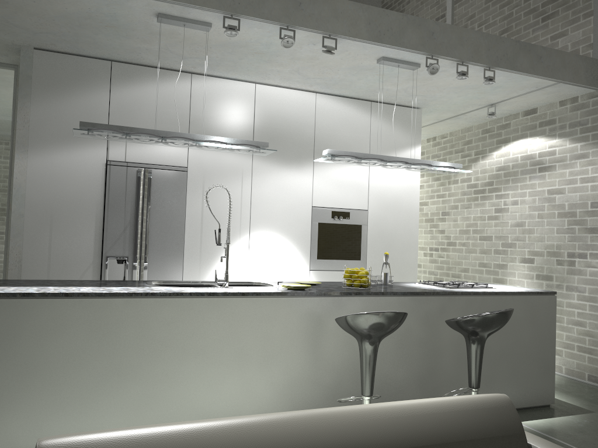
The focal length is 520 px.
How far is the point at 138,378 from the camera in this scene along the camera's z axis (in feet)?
10.4

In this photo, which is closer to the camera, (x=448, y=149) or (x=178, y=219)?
(x=178, y=219)

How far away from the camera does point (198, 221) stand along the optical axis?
5212 mm

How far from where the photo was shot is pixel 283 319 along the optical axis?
3.52 m

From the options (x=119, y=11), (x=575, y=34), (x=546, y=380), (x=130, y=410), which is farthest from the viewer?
(x=575, y=34)

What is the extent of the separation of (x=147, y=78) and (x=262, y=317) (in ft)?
9.43

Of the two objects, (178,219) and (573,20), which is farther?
(573,20)

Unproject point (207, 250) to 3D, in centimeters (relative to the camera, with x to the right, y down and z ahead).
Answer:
(-92, 27, 524)

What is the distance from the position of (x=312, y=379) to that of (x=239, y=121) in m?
2.90

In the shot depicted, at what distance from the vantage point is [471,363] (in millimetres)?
3515

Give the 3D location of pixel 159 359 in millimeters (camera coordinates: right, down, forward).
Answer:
(-865, 836, 3202)

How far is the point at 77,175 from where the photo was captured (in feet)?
15.7

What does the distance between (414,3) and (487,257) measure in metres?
4.47

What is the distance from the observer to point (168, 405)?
3218 mm

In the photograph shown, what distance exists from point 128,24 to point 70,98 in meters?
1.10

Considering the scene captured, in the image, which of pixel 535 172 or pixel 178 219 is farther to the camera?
pixel 535 172

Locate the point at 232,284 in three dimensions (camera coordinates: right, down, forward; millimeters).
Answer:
(-537, 490, 4199)

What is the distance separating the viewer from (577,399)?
15.2 feet

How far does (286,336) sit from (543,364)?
236 centimetres

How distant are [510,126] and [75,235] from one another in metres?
5.12

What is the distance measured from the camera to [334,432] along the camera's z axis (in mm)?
1810

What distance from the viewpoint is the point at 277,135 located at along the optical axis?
5548 mm

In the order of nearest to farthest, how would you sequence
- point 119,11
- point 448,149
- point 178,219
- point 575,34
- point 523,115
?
point 119,11 < point 178,219 < point 575,34 < point 523,115 < point 448,149
